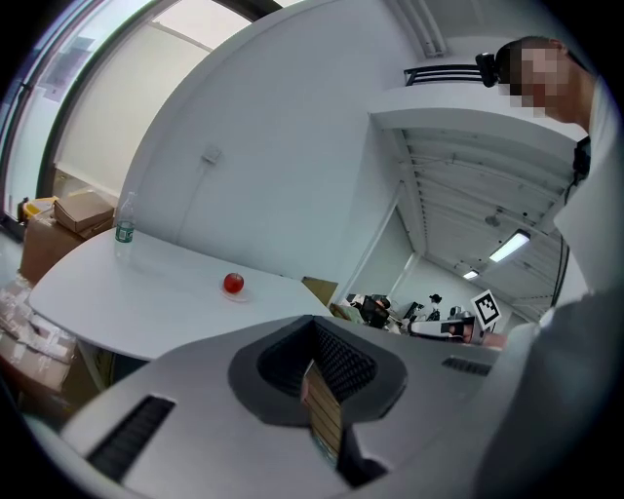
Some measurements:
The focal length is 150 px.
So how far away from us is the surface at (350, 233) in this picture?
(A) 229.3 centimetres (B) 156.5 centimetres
B
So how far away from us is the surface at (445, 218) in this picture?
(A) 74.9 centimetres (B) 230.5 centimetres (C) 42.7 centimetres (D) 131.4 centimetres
B
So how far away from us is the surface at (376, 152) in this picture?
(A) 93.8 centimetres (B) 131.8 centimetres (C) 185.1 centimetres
B
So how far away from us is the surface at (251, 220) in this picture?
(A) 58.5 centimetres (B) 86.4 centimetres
B
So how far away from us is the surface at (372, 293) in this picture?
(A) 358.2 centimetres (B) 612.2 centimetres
A
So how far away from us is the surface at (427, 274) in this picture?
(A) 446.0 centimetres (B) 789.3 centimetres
A
